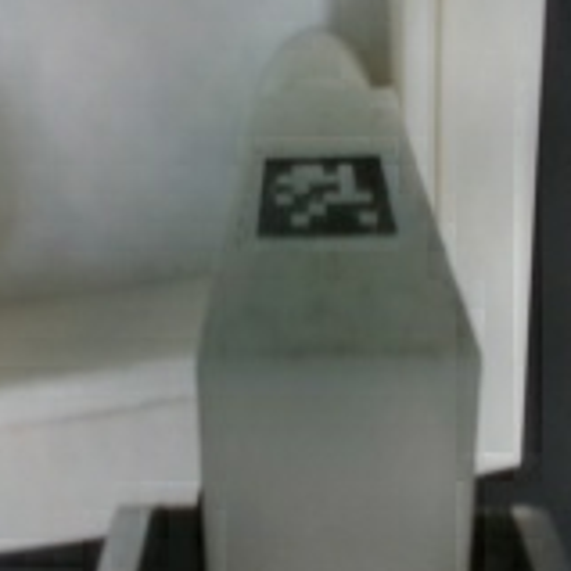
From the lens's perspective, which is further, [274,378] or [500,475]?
[500,475]

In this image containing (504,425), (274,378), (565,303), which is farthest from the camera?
(565,303)

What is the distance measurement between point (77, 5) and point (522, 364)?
0.409 ft

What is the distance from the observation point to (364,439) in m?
0.06

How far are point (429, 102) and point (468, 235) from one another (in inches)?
0.83

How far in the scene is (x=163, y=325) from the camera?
0.496ft

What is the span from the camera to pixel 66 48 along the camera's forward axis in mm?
149

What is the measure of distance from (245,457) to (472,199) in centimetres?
8.7

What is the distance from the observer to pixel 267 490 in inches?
2.46

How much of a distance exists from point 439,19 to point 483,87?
13mm

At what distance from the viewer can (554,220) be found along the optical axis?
0.16 m

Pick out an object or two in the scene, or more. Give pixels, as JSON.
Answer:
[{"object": "leg", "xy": [332, 281]}]

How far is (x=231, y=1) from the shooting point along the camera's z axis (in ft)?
0.48

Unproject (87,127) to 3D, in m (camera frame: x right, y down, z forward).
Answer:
(-0.054, -0.024, 0.154)

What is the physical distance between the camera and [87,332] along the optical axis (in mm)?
154

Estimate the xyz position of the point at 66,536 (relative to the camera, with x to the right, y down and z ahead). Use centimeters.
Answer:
(-5.9, 3.8, 15.5)

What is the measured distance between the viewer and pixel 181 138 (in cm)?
15.5

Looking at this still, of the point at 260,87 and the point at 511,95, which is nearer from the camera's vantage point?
the point at 511,95
